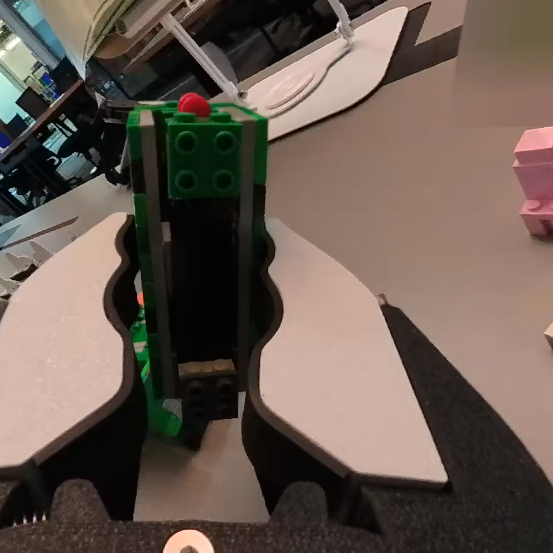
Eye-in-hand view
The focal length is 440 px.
[request] how far away is the spot at pixel (444,309) from the camera in this shot
(Unit: cm)
[reply] 20.9
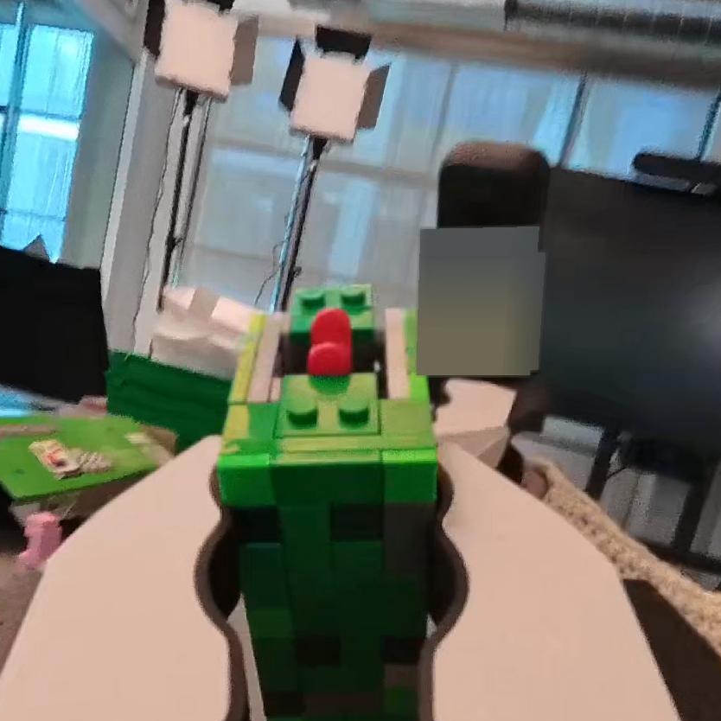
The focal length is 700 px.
[request] how far away is the spot at pixel (622,195) from the camera in this shot
(Unit: cm)
[reply] 299.5
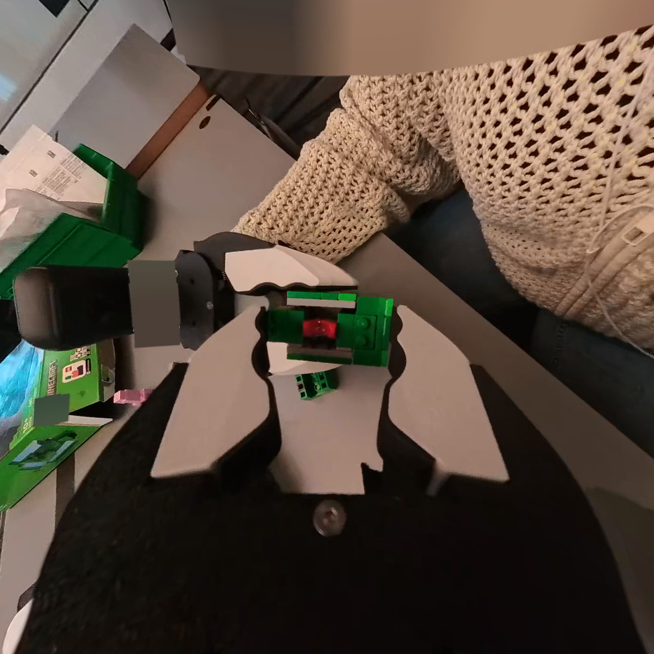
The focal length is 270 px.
[request] how far away is the spot at pixel (17,427) from the camera in this shot
(Unit: cm)
[reply] 38.4
